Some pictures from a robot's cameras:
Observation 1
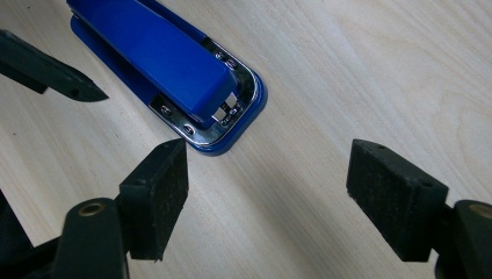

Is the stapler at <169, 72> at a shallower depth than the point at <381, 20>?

yes

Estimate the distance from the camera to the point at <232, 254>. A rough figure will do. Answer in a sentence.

Measured from the camera, the point at <232, 254> is 15 centimetres away.

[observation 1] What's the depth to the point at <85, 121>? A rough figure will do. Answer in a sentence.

Looking through the camera, the point at <85, 121> is about 17 centimetres away.

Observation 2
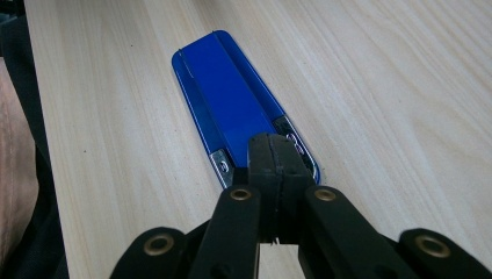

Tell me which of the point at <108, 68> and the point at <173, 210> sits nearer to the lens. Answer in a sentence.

Depth-wise, of the point at <108, 68> and the point at <173, 210>, the nearer is the point at <173, 210>.

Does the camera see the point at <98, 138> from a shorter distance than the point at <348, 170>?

no

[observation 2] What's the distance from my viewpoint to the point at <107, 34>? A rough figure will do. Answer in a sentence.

The distance from the camera to the point at <107, 34> is 21 centimetres.

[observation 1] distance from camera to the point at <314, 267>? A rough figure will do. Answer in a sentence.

Relative to the camera, the point at <314, 267> sits at a depth of 14 centimetres.

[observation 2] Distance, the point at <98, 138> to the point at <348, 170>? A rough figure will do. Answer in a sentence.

In the real scene, the point at <98, 138> and the point at <348, 170> are separated by 18 centimetres, point to point.

